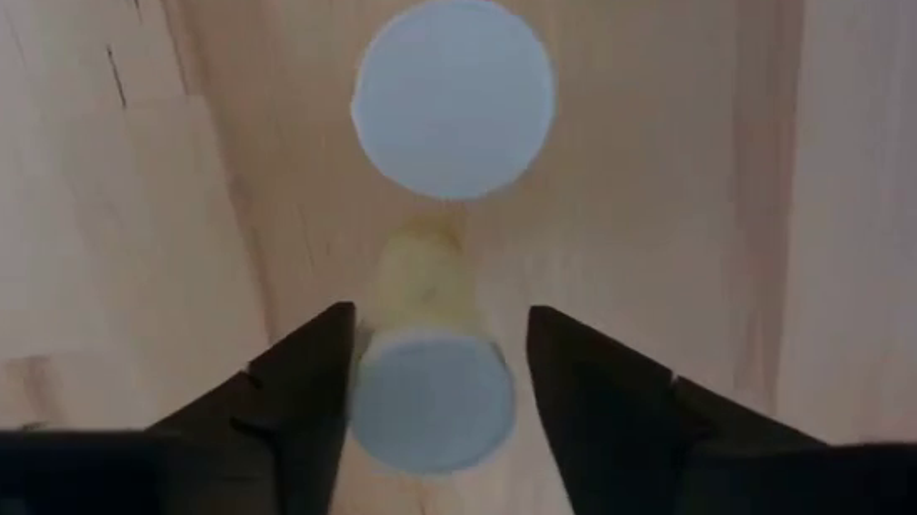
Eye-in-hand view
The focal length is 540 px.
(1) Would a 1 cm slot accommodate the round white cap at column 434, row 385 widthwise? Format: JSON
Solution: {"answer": false}
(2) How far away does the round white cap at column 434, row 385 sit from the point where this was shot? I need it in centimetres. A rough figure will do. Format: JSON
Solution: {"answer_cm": 8}
